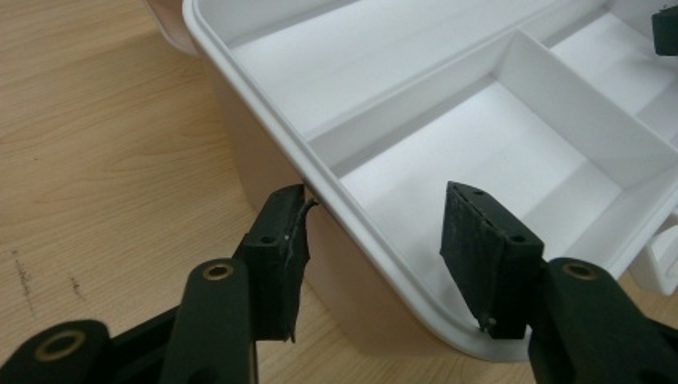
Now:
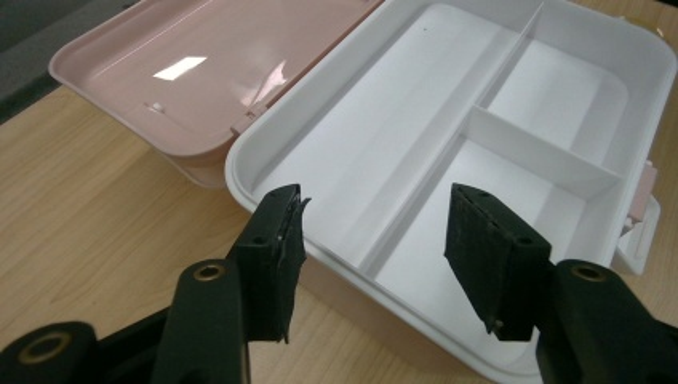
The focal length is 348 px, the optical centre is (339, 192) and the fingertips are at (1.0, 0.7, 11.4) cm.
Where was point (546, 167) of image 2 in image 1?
[587, 135]
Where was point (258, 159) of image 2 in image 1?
[237, 21]
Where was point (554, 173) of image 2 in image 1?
[593, 145]
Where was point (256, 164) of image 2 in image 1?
[235, 25]
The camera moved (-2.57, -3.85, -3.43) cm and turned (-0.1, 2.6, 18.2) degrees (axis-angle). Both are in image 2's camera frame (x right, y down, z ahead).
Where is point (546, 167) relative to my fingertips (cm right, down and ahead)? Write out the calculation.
In image 1: (587, 135)
Lens distortion: small
Corrected for the turn = (587, 135) rotated by (0.1, -2.6, -18.2) degrees = (535, 66)
Shift in y = 66 − 167 = -101 px
Pixels from centre = 66 − 192 = -126 px
Depth = (focal length × move down − pixels from centre × move ahead) / shift = (348 × (-3.85) − (-126) × (-3.43)) / (-101) = (-1339.8 − 432.18) / (-101) = -1771.98 / (-101) = 17.5 cm
Right of the camera = (x − centre x) × depth / focal length = (546 − 339) × 17.5 / 348 = 10.4 cm
Down from the camera = (y − centre y) × depth / focal length = (167 − 192) × 17.5 / 348 = -1.3 cm
From the fingertips = (right, down, depth) − fingertips = (10.4, -1.3, 17.5) − (1.0, 0.7, 11.4) = (9.4, -2.0, 6.1) cm
Between the fingers? no
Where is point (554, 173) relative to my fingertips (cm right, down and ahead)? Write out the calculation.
In image 1: (593, 145)
Lens distortion: small
Corrected for the turn = (593, 145) rotated by (0.1, -2.6, -18.2) degrees = (544, 73)
Shift in y = 73 − 173 = -100 px
Pixels from centre = 73 − 192 = -119 px
Depth = (focal length × move down − pixels from centre × move ahead) / shift = (348 × (-3.85) − (-119) × (-3.43)) / (-100) = (-1339.8 − 408.17) / (-100) = -1747.97 / (-100) = 17.5 cm
Right of the camera = (x − centre x) × depth / focal length = (554 − 339) × 17.5 / 348 = 10.8 cm
Down from the camera = (y − centre y) × depth / focal length = (173 − 192) × 17.5 / 348 = -1.0 cm
From the fingertips = (right, down, depth) − fingertips = (10.8, -1.0, 17.5) − (1.0, 0.7, 11.4) = (9.8, -1.7, 6.1) cm
Between the fingers? no
